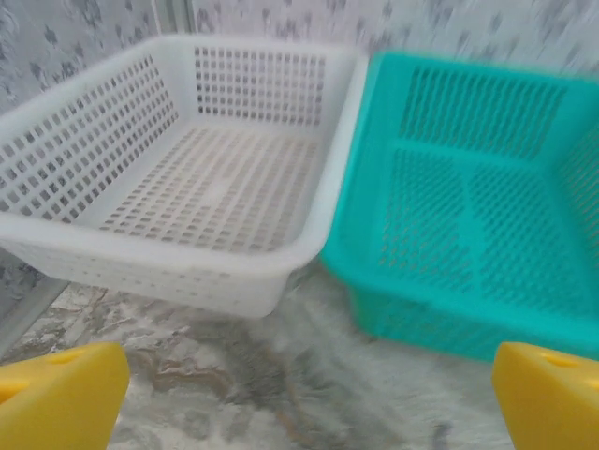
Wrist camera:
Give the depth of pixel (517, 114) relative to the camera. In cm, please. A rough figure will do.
Approx. 42 centimeters.
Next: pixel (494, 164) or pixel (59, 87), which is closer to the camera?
Pixel (59, 87).
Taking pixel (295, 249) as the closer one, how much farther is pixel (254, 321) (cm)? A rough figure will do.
Approx. 10 centimeters.
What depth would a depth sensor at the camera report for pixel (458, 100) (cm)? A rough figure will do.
Approx. 43 centimeters.
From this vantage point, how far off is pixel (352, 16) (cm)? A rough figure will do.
Approx. 42 centimeters.
